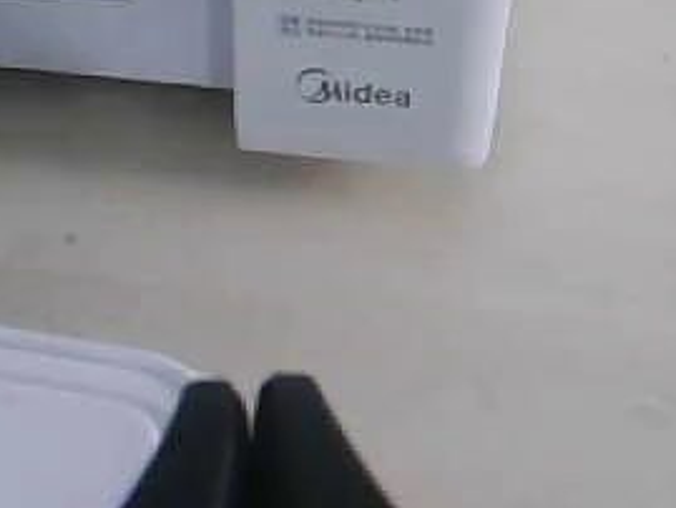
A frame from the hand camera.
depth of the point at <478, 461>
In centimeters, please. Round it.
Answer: 33 centimeters
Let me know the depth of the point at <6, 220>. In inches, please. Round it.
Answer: 16 inches
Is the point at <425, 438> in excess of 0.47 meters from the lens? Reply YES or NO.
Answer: NO
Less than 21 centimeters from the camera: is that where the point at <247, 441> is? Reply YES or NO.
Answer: YES
